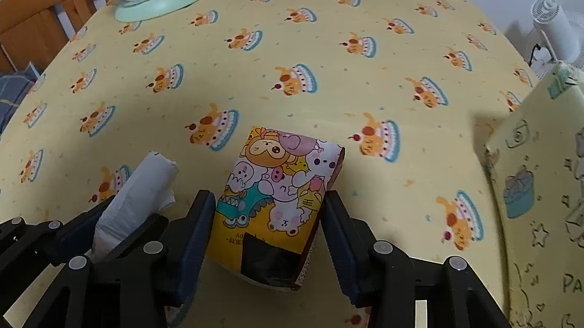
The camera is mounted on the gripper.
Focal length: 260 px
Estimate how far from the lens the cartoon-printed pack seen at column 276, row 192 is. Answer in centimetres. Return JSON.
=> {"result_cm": 11.4}
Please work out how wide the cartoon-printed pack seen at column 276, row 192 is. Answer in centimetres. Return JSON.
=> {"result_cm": 4.5}
